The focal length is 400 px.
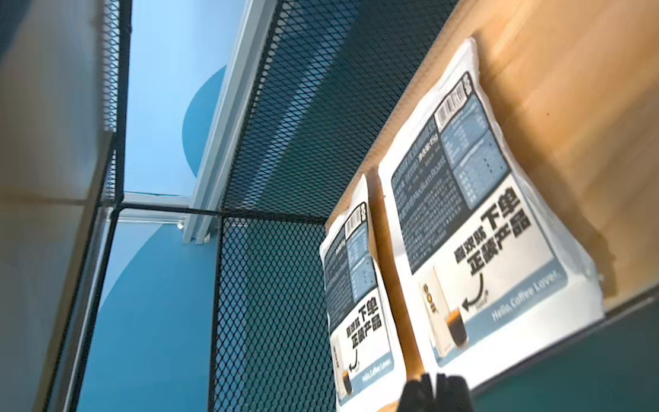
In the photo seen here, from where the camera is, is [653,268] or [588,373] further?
[588,373]

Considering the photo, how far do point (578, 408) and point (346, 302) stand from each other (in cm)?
14.8

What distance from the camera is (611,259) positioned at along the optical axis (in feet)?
0.351

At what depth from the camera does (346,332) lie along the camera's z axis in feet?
0.831

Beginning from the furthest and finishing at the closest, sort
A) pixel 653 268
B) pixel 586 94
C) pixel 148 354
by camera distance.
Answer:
pixel 148 354
pixel 586 94
pixel 653 268

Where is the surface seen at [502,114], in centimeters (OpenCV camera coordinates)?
(7.2, -3.6, 15.4)

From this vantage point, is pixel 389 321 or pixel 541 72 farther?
pixel 389 321

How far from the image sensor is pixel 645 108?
0.326ft

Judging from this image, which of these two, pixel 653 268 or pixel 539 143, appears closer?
pixel 653 268

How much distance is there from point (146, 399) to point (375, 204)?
542mm

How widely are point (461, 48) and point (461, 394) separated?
0.478 feet

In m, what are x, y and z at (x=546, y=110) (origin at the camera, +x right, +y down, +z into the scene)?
(0.080, -0.033, 0.134)

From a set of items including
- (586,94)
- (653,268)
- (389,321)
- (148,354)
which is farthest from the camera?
(148,354)

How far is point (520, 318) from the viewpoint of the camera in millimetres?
130

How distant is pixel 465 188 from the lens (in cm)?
15.9

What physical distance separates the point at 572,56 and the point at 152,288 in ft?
2.288

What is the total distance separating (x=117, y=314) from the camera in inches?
26.69

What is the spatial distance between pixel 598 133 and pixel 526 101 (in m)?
0.035

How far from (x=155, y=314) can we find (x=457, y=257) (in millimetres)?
626

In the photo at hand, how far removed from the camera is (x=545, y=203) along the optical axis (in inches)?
5.01

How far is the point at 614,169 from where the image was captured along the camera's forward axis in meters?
0.108

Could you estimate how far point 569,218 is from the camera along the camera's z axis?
0.399ft

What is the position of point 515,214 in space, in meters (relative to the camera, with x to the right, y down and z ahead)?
(0.068, 0.003, 0.134)
